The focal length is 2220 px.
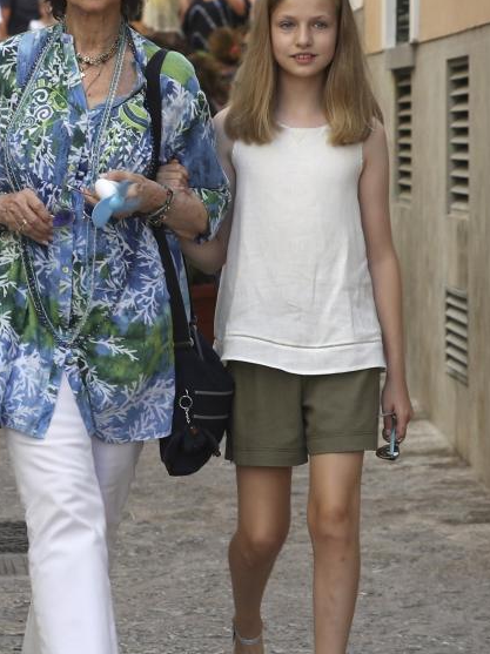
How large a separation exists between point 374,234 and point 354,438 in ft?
1.54

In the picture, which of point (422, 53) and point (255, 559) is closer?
point (255, 559)

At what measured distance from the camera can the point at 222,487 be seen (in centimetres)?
871

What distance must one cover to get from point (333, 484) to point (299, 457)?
0.13 m

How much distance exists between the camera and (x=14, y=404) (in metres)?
4.68

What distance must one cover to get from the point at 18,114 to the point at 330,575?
1.25m

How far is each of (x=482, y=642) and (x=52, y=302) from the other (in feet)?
6.65

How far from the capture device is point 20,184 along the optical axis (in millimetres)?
4745

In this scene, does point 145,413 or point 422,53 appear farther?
point 422,53

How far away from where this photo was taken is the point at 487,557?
23.9 feet

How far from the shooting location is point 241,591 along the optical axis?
5236 millimetres

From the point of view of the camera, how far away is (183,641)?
616 centimetres

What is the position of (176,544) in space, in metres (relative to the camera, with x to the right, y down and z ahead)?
(-0.23, 0.74, 7.56)

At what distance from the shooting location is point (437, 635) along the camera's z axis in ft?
20.5

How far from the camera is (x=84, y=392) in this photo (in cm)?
471

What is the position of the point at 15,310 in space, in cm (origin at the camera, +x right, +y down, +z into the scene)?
(-49, -4, 474)

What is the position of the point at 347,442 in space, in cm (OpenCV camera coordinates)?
(23, 26, 495)

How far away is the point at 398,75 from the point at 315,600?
679cm

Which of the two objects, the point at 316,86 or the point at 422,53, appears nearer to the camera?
the point at 316,86

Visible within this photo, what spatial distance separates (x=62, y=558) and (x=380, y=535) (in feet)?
10.5

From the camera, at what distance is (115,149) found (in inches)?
185
